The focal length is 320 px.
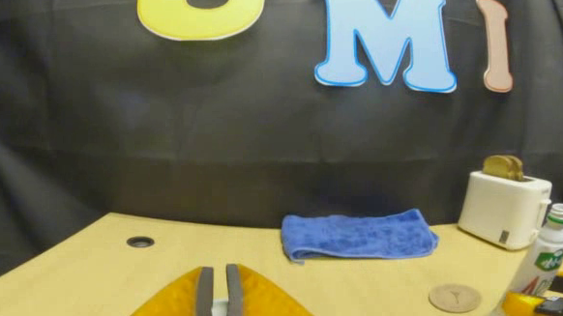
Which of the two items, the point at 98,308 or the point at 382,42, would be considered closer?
the point at 98,308

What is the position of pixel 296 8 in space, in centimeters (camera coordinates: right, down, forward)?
(5.4, -40.6, 66.1)

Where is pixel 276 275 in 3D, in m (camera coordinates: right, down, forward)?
(0.000, 0.237, 0.508)

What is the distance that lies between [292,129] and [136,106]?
14.34 inches

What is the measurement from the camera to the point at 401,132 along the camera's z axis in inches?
28.03

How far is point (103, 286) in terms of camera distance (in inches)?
14.54

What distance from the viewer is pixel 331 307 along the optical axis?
41.0 cm

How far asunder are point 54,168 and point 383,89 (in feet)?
2.807

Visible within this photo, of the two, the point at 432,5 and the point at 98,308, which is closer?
the point at 98,308

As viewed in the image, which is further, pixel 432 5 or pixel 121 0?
pixel 432 5

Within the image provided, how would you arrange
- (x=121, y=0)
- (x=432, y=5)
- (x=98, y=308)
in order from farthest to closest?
(x=432, y=5)
(x=121, y=0)
(x=98, y=308)

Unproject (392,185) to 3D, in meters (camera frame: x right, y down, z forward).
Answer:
(0.281, 0.080, 0.734)

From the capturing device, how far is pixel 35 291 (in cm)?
29.2

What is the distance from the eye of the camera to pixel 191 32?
618 mm

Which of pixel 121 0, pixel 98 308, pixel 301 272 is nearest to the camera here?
pixel 98 308

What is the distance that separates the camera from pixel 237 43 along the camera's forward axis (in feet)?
2.132

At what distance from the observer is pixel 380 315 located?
38.2 cm

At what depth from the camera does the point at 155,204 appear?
2.302ft

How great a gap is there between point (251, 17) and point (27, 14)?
61.2 centimetres

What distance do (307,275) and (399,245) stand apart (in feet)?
0.759

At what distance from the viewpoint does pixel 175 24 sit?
612 millimetres

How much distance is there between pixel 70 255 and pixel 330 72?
2.284 ft

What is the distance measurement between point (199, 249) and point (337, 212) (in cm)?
34.3
